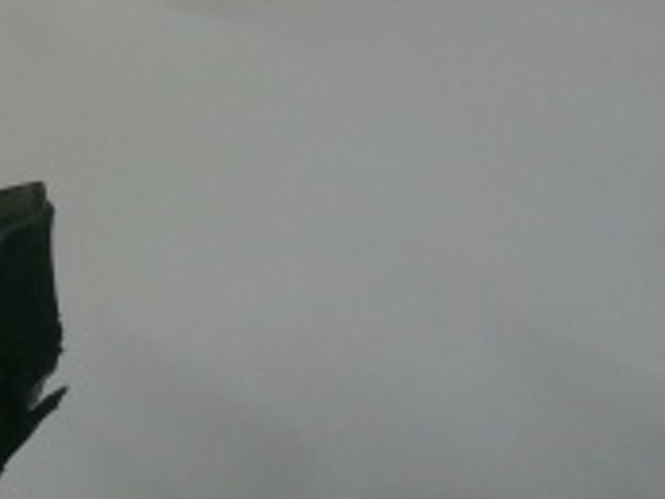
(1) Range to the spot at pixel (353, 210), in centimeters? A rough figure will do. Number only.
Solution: 20
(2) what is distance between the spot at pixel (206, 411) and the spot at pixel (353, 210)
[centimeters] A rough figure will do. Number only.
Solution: 6
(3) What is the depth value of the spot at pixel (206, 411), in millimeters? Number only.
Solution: 168
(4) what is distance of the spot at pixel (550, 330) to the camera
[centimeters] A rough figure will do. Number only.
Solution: 18
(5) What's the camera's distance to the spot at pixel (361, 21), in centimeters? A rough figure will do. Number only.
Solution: 26
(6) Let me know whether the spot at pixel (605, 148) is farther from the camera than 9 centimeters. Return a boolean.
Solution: True
